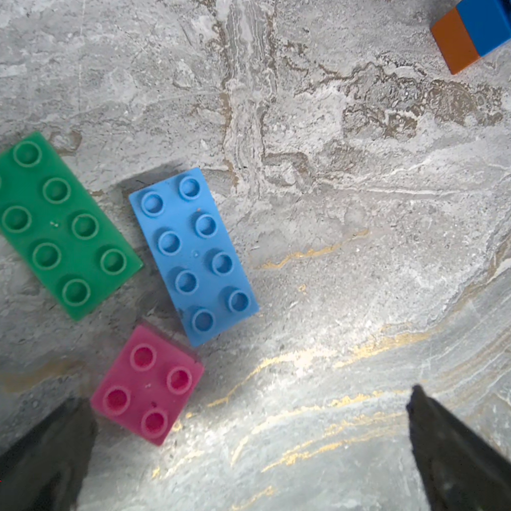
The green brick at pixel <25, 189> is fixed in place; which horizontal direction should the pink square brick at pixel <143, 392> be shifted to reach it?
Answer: left
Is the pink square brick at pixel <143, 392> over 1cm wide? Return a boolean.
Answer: true
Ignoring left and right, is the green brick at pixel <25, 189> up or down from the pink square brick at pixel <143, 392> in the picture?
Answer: up
